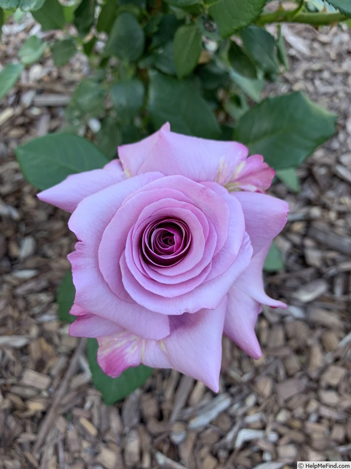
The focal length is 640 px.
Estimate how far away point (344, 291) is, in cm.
47.6
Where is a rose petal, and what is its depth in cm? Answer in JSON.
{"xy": [89, 265], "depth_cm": 25.5}
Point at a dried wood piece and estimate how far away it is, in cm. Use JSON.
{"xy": [58, 398], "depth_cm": 42.9}
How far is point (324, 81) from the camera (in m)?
0.560
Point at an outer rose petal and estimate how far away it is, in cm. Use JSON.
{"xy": [172, 349], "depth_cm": 26.8}
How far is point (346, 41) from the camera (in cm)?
58.6
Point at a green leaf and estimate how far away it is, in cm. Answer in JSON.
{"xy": [285, 129], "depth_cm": 34.7}
